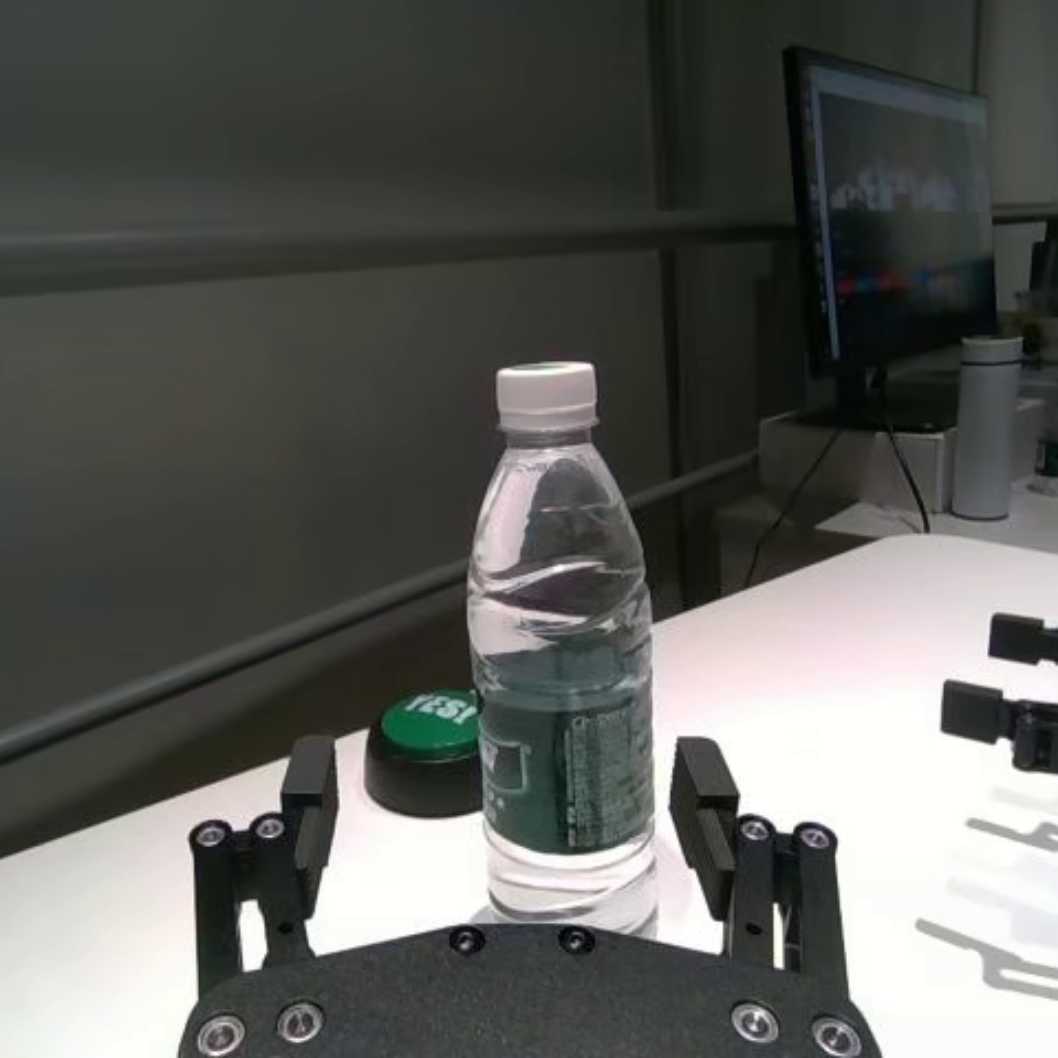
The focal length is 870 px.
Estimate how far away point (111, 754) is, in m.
0.92
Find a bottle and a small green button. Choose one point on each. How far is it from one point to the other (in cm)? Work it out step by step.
Bottle: pixel (558, 594), depth ~ 27.3 cm
Small green button: pixel (430, 726), depth ~ 44.4 cm
Gap across the image ~ 9.3 cm
Depth gap = 44.4 - 27.3 = 17.1 cm
Total distance = sqrt(gap across the image**2 + depth gap**2) = sqrt(9.3**2 + 17.1**2) = 19.5 cm
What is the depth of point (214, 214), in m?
0.90
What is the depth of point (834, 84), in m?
0.95
